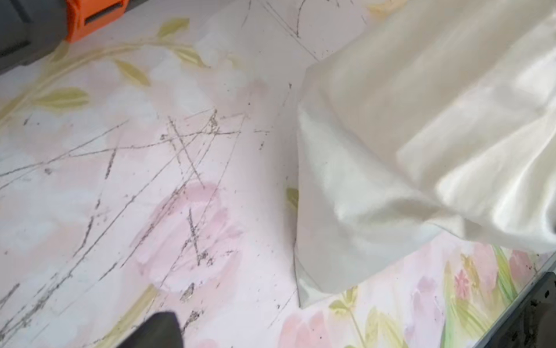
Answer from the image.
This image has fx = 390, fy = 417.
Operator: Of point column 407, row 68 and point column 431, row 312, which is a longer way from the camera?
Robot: point column 431, row 312
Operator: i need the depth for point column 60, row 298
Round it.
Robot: 27 cm
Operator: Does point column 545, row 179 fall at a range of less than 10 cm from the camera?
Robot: no
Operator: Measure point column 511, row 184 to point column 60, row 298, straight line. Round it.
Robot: 26 cm
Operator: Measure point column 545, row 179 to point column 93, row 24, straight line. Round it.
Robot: 27 cm
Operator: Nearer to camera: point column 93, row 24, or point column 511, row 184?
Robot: point column 511, row 184
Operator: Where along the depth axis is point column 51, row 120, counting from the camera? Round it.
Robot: 27 cm
